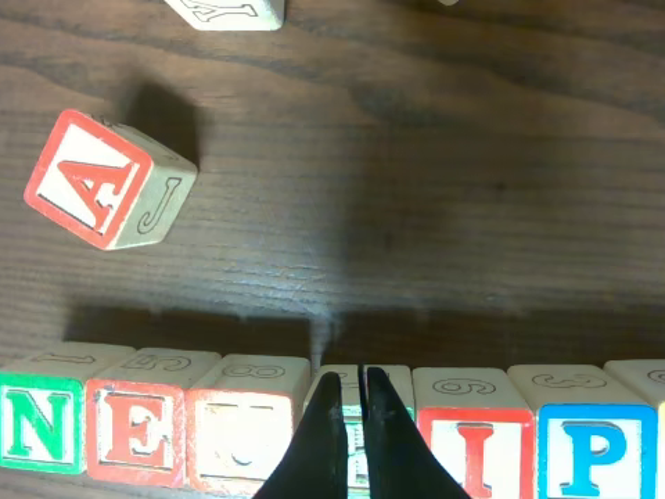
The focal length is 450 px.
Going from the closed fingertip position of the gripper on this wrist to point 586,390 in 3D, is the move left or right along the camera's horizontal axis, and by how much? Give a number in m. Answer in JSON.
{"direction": "right", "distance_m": 0.067}

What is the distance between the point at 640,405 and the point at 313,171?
0.11 meters

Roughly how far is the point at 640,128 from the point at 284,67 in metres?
0.11

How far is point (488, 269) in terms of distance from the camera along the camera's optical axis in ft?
0.46

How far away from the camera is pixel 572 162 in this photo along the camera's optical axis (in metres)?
0.14

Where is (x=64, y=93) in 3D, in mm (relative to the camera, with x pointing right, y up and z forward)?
(-92, 53, 155)

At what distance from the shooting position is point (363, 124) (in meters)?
0.14

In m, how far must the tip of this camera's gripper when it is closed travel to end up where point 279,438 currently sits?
0.04

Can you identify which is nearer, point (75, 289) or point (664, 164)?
point (664, 164)

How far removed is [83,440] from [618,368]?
158 mm

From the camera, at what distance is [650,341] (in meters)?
0.14

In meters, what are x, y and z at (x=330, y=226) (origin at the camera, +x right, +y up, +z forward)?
(-0.001, 0.007, 0.147)

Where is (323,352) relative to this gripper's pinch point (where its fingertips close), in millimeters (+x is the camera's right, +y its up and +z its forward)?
(-5, 0, 56)

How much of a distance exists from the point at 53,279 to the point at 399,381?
12.5 cm

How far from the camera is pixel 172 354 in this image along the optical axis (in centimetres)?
15.1

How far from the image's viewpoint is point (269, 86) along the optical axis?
146mm

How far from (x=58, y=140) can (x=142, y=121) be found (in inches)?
1.31

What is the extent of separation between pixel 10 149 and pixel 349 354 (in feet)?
0.45

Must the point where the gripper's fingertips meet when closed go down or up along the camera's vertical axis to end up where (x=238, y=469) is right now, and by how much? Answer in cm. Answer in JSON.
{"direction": "down", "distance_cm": 2.6}

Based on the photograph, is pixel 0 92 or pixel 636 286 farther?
pixel 0 92

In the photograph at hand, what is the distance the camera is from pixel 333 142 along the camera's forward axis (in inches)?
5.69

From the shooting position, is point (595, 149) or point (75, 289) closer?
point (595, 149)

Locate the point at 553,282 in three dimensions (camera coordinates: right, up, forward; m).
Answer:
(0.070, -0.010, 0.139)

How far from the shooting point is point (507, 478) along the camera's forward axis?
115mm

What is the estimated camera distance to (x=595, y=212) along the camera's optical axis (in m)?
0.14
